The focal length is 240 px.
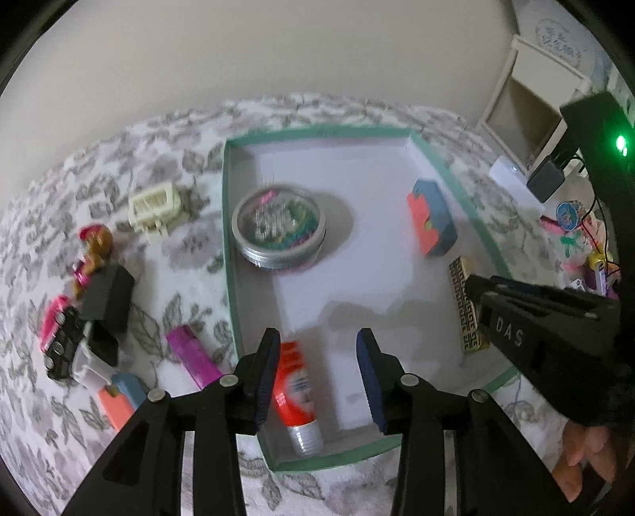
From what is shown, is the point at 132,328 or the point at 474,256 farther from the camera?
the point at 474,256

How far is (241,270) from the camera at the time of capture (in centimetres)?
18.3

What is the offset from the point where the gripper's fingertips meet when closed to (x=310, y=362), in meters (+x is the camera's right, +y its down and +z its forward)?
(-0.004, 0.026, 0.027)

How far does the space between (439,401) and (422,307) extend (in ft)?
0.411

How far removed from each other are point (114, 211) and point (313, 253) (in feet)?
0.811

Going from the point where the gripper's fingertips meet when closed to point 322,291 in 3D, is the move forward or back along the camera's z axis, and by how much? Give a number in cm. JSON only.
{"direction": "forward", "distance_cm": 5.1}

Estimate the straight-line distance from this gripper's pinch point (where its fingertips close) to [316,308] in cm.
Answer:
4.6

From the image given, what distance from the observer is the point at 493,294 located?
0.298 ft

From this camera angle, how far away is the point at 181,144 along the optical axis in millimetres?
263

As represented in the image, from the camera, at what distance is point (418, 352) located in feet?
0.542

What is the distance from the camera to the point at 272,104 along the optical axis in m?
0.318

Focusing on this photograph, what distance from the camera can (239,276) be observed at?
0.590ft

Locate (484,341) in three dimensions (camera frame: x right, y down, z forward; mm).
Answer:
(128, 52, 148)

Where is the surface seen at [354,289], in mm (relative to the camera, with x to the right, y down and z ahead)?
(29, 13, 184)

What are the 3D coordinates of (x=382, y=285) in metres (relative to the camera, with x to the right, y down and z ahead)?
(0.052, 0.010, 0.188)

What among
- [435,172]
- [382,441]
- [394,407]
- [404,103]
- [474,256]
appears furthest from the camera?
[404,103]

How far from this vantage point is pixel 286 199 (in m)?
0.184

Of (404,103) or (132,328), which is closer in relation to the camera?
(132,328)

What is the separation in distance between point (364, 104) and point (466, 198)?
0.261 metres

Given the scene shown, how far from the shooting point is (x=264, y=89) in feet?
1.114

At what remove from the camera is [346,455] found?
4.49 inches

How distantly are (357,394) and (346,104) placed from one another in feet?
1.338

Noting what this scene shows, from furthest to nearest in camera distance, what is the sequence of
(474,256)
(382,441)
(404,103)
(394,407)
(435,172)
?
(404,103), (435,172), (474,256), (382,441), (394,407)

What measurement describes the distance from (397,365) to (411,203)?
0.579 feet

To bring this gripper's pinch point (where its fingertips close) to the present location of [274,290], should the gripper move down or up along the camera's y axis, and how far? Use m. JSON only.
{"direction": "up", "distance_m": 0.021}

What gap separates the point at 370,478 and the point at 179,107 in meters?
0.573

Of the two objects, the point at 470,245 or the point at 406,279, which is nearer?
the point at 406,279
